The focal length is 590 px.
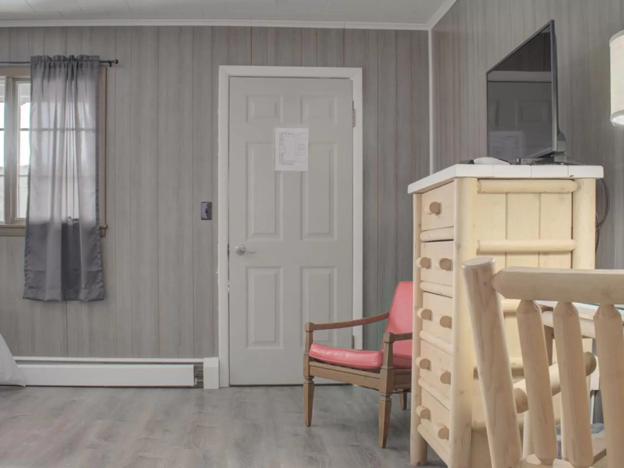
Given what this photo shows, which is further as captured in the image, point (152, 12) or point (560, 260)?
point (152, 12)

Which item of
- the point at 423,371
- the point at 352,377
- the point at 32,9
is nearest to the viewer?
the point at 423,371

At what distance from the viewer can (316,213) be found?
12.6ft

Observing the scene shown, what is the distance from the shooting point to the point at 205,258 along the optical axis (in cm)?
385

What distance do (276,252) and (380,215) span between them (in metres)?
0.73

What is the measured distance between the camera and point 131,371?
372 centimetres

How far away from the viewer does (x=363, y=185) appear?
3.90 m

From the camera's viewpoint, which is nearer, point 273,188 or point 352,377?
point 352,377

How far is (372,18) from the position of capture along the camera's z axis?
12.6 ft

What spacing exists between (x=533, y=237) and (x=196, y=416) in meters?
1.99

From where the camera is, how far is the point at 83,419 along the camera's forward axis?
3.03 m

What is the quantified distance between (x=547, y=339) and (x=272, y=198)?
235 cm

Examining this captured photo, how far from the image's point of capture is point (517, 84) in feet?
7.58

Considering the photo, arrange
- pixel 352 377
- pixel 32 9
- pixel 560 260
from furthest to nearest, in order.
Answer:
pixel 32 9
pixel 352 377
pixel 560 260

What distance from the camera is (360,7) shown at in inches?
145

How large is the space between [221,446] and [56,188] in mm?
2053

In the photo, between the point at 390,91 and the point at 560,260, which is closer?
the point at 560,260

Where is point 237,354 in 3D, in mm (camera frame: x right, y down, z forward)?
(-482, 775, 3796)

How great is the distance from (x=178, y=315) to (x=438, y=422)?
211 cm

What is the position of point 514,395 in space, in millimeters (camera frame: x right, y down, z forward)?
(289, 231, 858)

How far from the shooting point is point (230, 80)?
3.83 m

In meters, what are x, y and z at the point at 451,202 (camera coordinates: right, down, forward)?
(0.47, -0.11, 2.03)

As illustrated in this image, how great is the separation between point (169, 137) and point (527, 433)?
3134 mm
